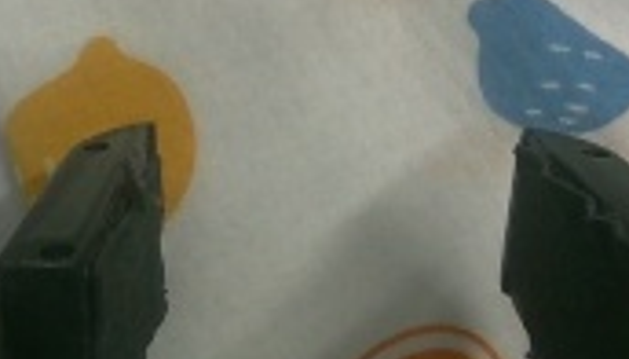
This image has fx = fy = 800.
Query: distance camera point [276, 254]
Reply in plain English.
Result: Point [276, 254] has a depth from the camera of 11.5 cm.
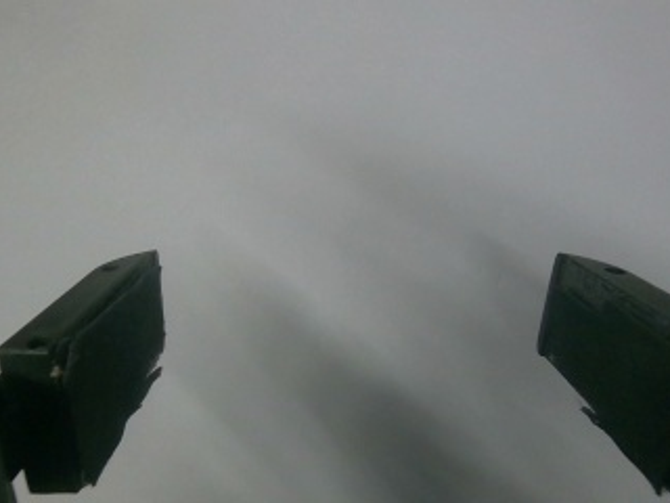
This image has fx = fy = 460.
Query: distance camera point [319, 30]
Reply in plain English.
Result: Point [319, 30] has a depth from the camera of 19.7 cm.
